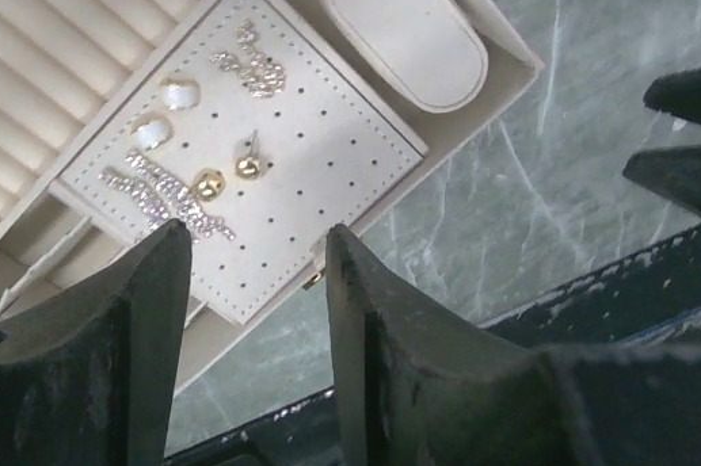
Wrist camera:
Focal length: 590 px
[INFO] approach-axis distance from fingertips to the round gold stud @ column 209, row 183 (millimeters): 53
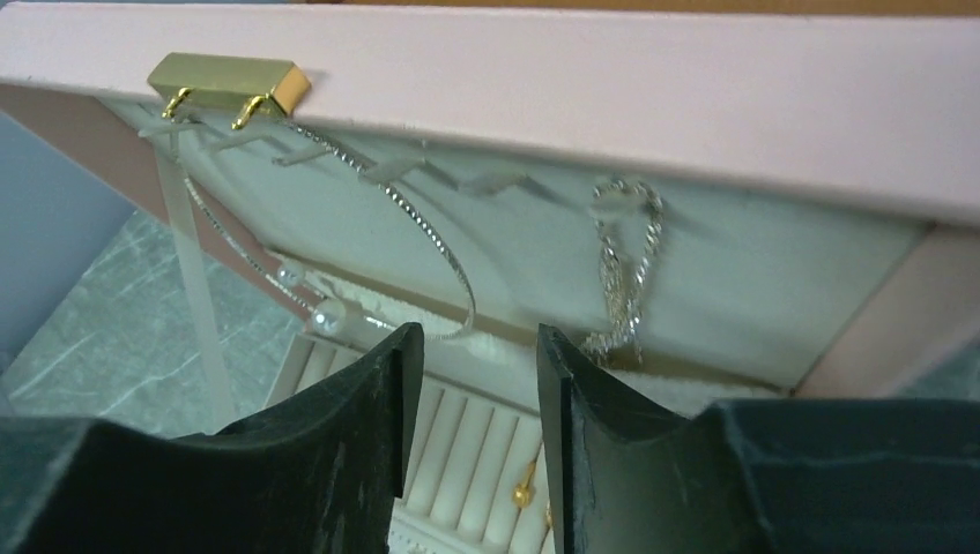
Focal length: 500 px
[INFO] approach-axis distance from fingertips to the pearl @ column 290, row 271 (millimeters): 68
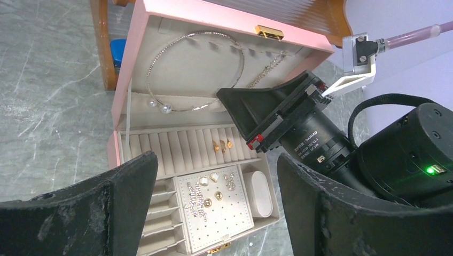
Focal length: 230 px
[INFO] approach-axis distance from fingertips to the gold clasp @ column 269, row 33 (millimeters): 120
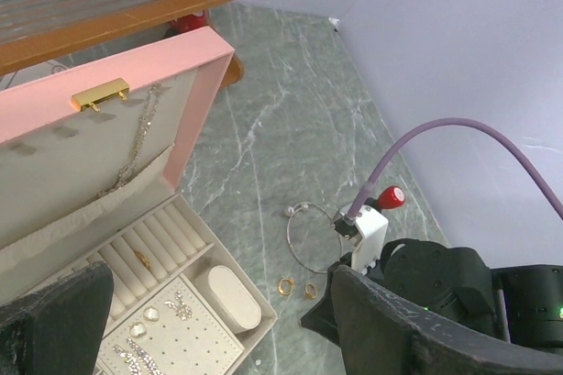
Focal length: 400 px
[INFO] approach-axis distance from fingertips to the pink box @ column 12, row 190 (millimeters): 82
